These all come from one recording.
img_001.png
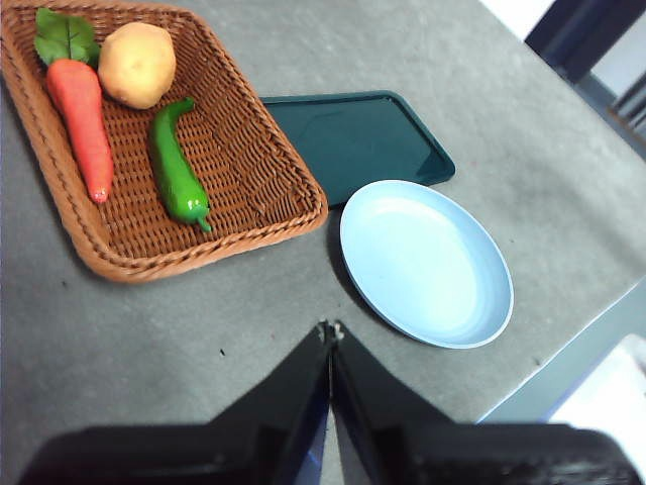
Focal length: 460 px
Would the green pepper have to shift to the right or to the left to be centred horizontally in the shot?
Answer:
right
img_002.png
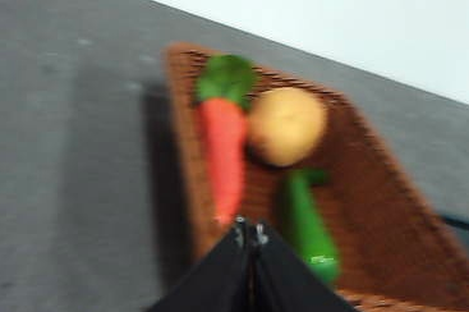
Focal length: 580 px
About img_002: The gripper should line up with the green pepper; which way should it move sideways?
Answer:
right
